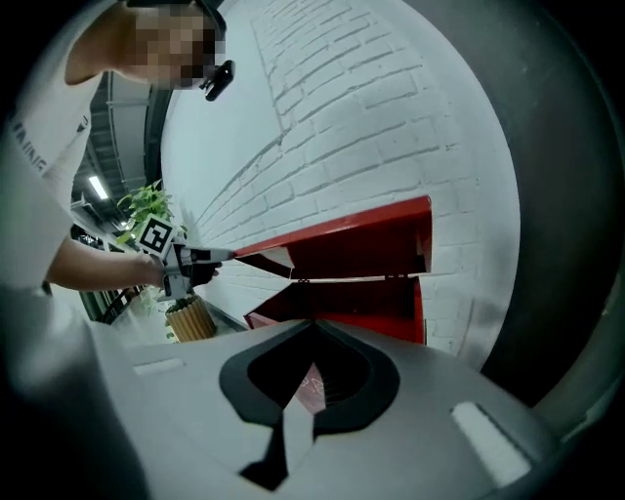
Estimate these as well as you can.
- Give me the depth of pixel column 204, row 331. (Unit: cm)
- It's 95.1 cm away.
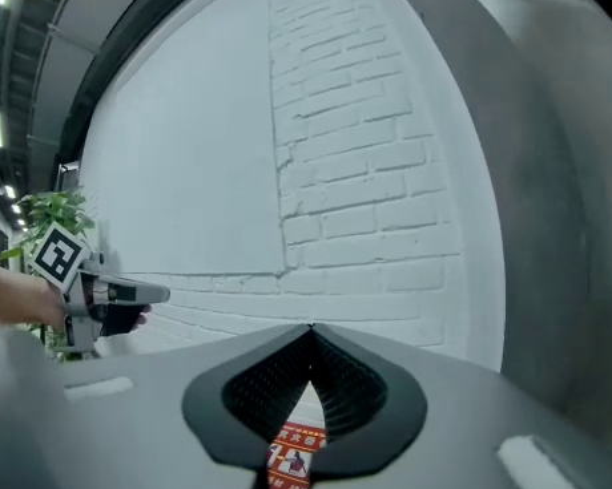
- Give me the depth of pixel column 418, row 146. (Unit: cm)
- It's 34.7 cm away.
